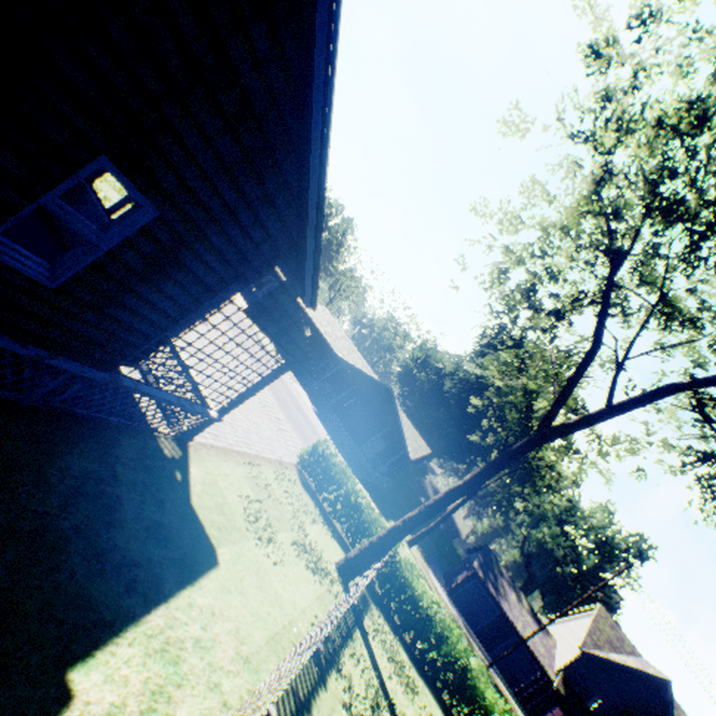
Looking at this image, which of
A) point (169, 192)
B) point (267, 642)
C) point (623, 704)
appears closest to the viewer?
point (169, 192)

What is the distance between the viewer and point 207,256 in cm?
688

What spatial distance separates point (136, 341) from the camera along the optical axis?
24.5 ft

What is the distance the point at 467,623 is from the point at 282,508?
34608 mm

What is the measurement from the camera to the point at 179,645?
6.73m

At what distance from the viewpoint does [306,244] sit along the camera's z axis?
7.18 m

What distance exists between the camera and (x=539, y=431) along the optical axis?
16304 millimetres

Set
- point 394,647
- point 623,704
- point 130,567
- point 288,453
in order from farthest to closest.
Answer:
1. point 623,704
2. point 288,453
3. point 394,647
4. point 130,567

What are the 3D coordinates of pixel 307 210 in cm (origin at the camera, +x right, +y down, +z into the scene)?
(-69, -201, 656)

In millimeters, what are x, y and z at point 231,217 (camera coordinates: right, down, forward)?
(-1743, -1913, 6553)

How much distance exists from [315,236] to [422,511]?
12.1 m

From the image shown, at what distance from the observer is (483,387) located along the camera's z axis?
196 feet

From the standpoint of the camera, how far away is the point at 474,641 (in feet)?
126

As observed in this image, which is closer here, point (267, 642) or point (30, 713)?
point (30, 713)

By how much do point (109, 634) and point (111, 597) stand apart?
0.53 meters

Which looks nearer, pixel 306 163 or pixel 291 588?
pixel 306 163

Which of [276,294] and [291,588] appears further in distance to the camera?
[291,588]

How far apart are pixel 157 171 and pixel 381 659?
49.0 ft

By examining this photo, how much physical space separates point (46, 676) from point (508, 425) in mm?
34260

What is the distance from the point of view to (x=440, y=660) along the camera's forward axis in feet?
61.2

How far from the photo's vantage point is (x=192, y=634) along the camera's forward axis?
282 inches

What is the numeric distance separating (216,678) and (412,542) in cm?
3444

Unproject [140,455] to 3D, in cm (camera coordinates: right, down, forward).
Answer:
(-432, 195, 931)
